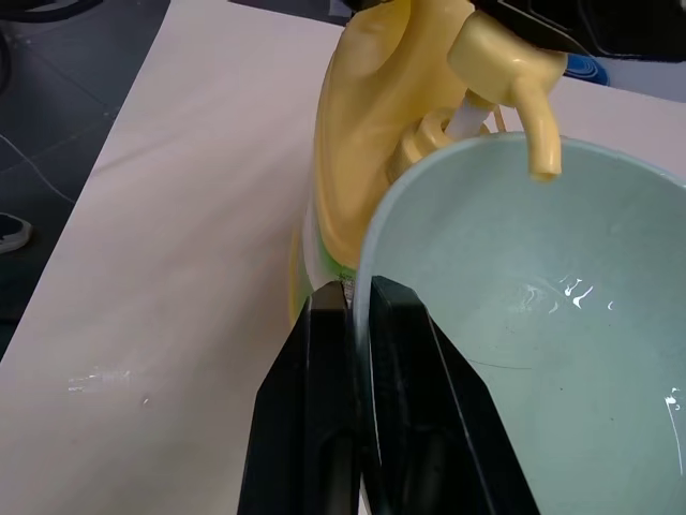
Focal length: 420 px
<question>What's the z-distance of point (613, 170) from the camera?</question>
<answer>0.121 m</answer>
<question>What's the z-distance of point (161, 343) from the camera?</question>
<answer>0.233 m</answer>
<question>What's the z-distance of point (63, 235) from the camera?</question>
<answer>0.254 m</answer>
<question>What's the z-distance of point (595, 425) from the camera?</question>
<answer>0.132 m</answer>
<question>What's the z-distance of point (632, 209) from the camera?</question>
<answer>0.127 m</answer>
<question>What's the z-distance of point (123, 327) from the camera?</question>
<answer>0.233 m</answer>
